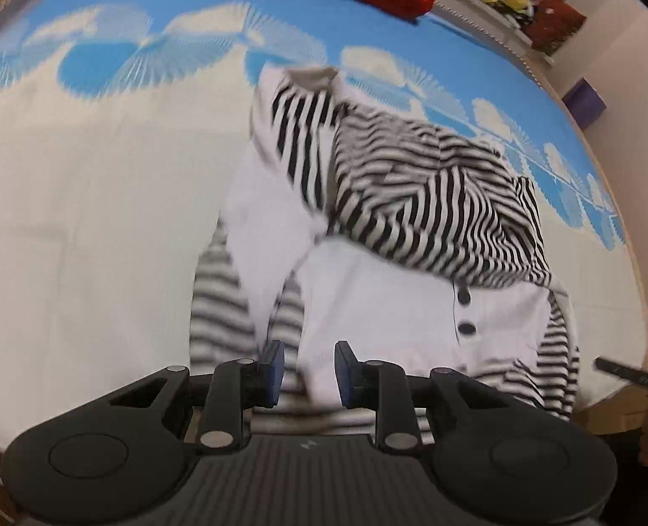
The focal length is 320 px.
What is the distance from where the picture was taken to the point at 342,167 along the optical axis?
0.284m

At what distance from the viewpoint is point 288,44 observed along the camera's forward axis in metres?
0.410

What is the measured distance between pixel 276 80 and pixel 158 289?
27.4cm

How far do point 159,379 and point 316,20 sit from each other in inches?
25.81

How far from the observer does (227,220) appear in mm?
257

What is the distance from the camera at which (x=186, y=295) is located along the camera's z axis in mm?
228

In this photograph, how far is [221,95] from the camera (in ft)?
1.044

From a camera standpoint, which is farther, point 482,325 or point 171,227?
point 482,325

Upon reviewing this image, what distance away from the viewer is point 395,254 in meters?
0.290

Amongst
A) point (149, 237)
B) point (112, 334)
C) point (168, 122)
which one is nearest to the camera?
point (112, 334)

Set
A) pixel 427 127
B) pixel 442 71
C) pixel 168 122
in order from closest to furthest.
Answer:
pixel 168 122 → pixel 427 127 → pixel 442 71

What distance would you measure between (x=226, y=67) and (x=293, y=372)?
0.376 meters

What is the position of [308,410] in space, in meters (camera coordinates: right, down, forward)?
(-0.010, 0.104, 0.204)

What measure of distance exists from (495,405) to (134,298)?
0.788ft

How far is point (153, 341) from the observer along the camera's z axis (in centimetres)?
20.5

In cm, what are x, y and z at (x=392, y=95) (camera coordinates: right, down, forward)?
(11.2, -27.0, 44.6)

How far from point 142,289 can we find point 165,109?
0.206 m

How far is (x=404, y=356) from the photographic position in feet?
0.833

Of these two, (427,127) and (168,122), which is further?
(427,127)

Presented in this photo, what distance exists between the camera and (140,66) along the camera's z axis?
297mm

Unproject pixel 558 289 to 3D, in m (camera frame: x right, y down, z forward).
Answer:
(0.358, 0.037, 0.378)

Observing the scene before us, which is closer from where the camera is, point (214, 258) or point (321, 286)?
point (214, 258)

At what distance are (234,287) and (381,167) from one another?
0.186m
